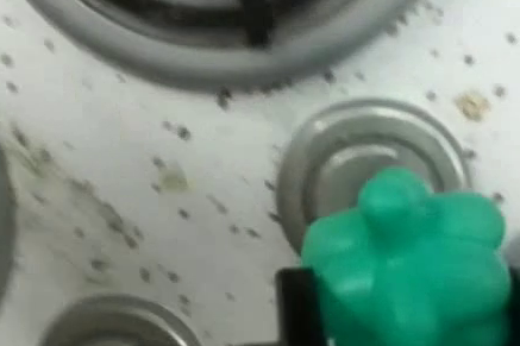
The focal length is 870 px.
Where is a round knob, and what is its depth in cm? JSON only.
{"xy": [359, 146], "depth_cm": 23.0}
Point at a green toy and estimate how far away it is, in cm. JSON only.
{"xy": [407, 274], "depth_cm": 15.7}
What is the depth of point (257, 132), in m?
0.238
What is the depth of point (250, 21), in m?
0.222
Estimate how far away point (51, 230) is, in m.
0.254
